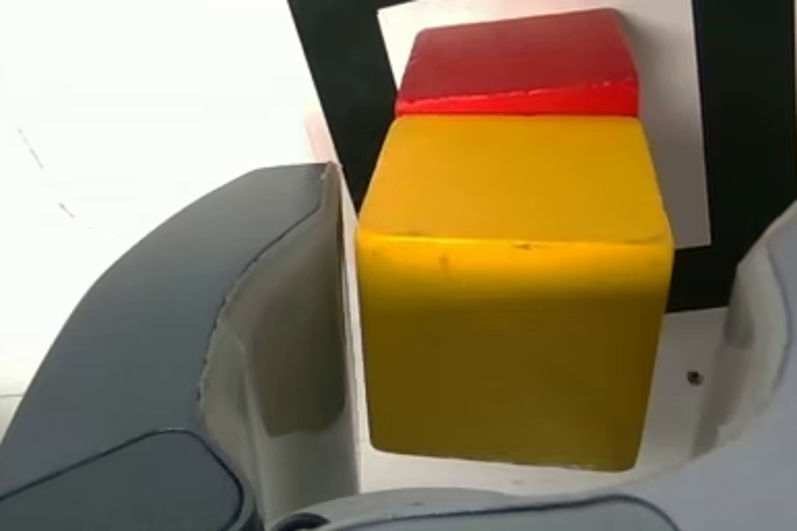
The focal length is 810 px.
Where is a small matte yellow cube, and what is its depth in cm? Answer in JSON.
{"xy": [513, 240], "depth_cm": 10.2}
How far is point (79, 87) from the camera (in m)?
0.20
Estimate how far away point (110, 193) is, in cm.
21.0
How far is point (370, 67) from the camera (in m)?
0.18
